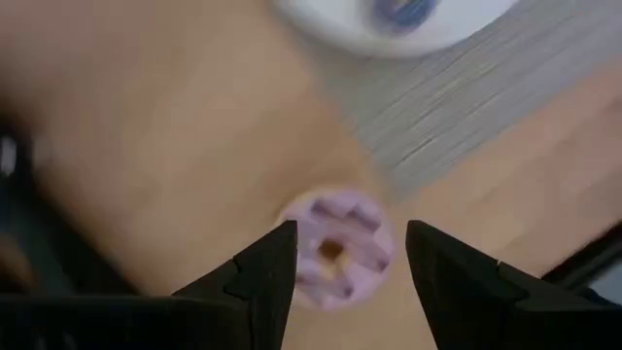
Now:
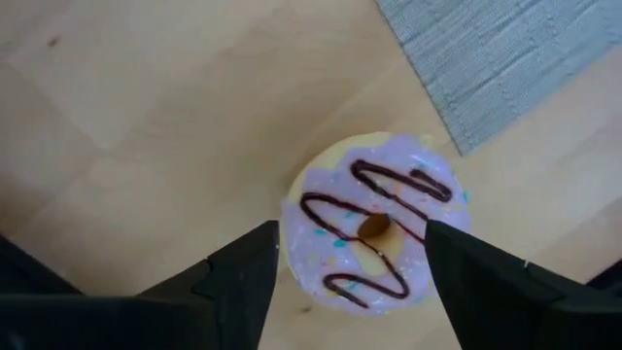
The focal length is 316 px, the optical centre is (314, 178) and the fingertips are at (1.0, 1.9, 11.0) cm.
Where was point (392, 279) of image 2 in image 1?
[341, 283]
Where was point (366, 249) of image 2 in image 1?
[324, 262]
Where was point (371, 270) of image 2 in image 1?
[326, 277]
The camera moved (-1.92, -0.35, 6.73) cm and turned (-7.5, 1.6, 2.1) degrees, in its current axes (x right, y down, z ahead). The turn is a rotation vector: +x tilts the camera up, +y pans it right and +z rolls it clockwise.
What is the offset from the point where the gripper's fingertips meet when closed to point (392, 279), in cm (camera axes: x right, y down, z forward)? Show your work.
In image 1: (341, 283)
Lens distortion: small
Without the rotation = (341, 283) rotated by (7.5, -1.6, -2.1) degrees = (334, 238)
Shift in x = 334 - 392 = -58 px
Pixels from centre = 334 - 314 = 20 px
Depth = (focal length * move right - pixels from centre * move ahead) / shift = (316 * (-1.92) - 20 * 6.73) / (-58) = (-606.72 - 134.6) / (-58) = -741.32 / (-58) = 12.8 cm
Right of the camera = (x - centre x) * depth / focal length = (392 - 314) * 12.8 / 316 = 3.2 cm
Down from the camera = (y - centre y) * depth / focal length = (279 - 178) * 12.8 / 316 = 4.1 cm
From the fingertips = (right, down, depth) - fingertips = (3.2, 4.1, 12.8) - (1.0, 1.9, 11.0) = (2.2, 2.2, 1.8) cm
Would closing now pinch that exact spot? no
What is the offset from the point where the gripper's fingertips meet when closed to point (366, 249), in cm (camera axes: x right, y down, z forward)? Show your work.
In image 1: (324, 262)
Lens distortion: small
Without the rotation = (324, 262) rotated by (7.5, -1.6, -2.1) degrees = (317, 219)
Shift in x = 317 - 366 = -49 px
Pixels from centre = 317 - 314 = 3 px
Depth = (focal length * move right - pixels from centre * move ahead) / shift = (316 * (-1.92) - 3 * 6.73) / (-49) = (-606.72 - 20.19) / (-49) = -626.91 / (-49) = 12.8 cm
Right of the camera = (x - centre x) * depth / focal length = (366 - 314) * 12.8 / 316 = 2.1 cm
Down from the camera = (y - centre y) * depth / focal length = (249 - 178) * 12.8 / 316 = 2.9 cm
From the fingertips = (right, down, depth) - fingertips = (2.1, 2.9, 12.8) - (1.0, 1.9, 11.0) = (1.1, 1.0, 1.8) cm
Would closing now pinch that exact spot? maybe
